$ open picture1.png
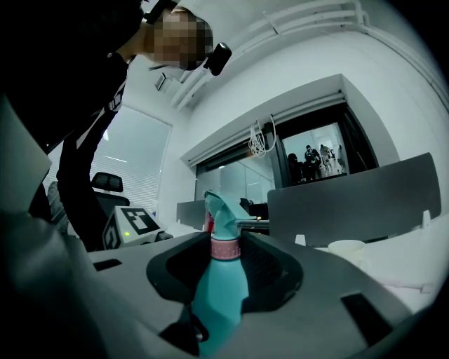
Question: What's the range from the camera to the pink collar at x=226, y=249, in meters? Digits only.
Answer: 0.09

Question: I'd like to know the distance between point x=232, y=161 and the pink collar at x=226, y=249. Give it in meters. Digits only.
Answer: 1.46

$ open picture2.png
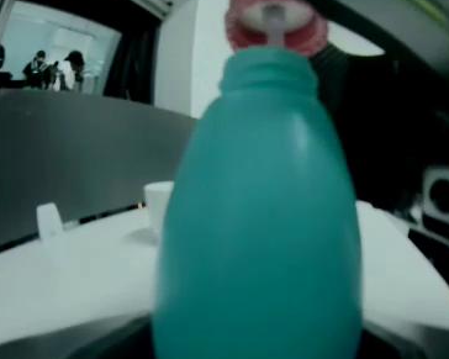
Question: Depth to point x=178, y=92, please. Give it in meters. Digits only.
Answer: 0.89

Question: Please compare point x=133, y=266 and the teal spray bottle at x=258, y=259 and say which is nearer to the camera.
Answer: teal spray bottle at x=258, y=259

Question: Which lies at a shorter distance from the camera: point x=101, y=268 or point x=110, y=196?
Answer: point x=101, y=268

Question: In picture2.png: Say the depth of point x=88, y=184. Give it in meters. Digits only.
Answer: 0.33

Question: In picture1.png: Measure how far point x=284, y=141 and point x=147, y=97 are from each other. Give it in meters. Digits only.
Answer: 2.30

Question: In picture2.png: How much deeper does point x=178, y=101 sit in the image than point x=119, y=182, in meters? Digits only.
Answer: 0.51

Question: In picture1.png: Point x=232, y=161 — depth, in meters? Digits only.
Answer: 1.50

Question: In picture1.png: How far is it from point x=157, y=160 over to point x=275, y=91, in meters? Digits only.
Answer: 1.69

